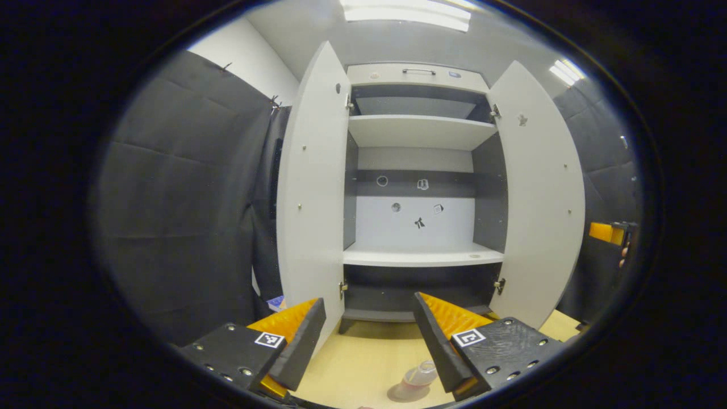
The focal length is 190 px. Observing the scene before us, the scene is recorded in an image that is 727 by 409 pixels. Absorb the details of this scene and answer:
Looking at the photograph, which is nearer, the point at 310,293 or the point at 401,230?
the point at 310,293

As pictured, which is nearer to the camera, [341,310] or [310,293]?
[310,293]

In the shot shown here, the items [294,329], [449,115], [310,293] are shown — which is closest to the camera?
[294,329]

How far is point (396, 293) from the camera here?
597mm

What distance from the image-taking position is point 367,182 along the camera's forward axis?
0.763 metres

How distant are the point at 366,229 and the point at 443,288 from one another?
431mm

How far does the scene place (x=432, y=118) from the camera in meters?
0.471

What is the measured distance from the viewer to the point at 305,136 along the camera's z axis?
0.280 meters

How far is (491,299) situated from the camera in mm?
401

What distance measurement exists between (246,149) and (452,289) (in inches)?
50.92

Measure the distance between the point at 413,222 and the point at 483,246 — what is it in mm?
312

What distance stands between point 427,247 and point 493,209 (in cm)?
30.0

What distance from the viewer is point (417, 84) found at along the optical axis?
46.8cm

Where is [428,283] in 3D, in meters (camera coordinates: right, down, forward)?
(0.273, 0.355, 0.670)

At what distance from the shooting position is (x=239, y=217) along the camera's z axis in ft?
2.671

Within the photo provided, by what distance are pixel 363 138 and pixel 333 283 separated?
22.99 inches

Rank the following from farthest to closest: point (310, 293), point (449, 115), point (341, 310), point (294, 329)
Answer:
point (449, 115), point (341, 310), point (310, 293), point (294, 329)

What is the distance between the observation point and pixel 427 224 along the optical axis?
72.7cm

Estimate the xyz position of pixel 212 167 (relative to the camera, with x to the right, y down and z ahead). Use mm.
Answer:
(-730, -226, 630)

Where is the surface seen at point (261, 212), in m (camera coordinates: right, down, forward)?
(-0.576, 0.023, 0.917)

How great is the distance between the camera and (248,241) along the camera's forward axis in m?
0.860

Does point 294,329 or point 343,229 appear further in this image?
point 343,229

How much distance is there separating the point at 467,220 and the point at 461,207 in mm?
71
